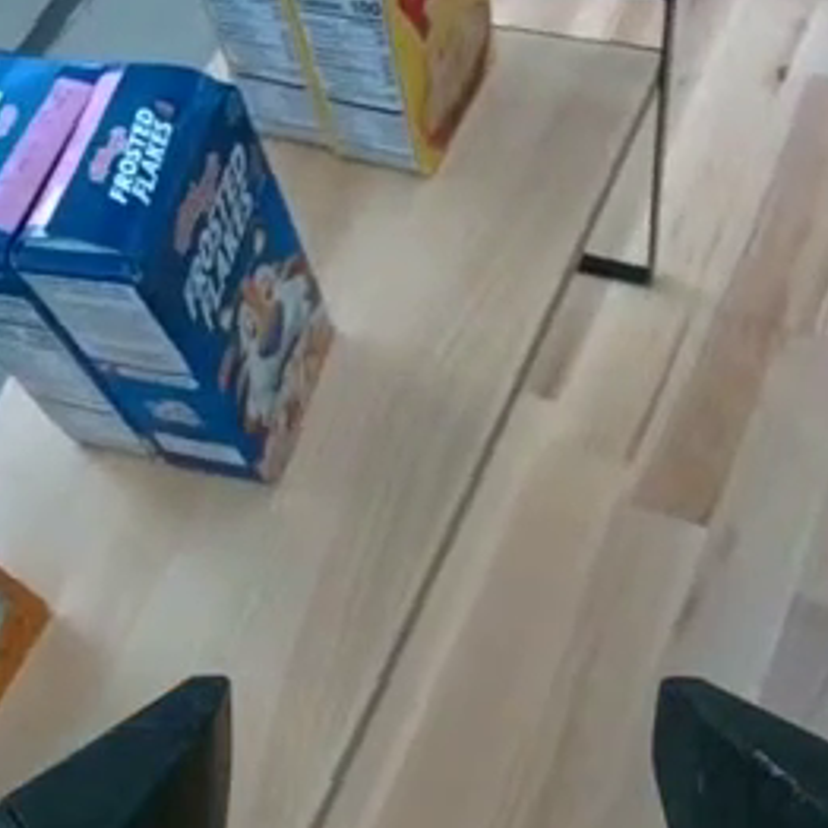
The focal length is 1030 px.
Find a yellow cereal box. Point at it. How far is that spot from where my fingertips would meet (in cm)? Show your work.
Where the fingertips would meet: at (458, 727), depth: about 11.0 cm
Yellow cereal box: at (352, 45), depth: about 36.2 cm
Ahead = object depth - fingertip depth = 36.2 - 11.0 = 25.2 cm
Right of the fingertips: about -1.4 cm
Down from the fingertips: about -19.7 cm
Total distance = sqrt(ahead^2 + right^2 + down^2) = sqrt(25.2^2 + (-1.4)^2 + (-19.7)^2) = 32.0 cm
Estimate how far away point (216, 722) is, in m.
0.096
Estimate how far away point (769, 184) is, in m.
0.554
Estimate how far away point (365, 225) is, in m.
0.408
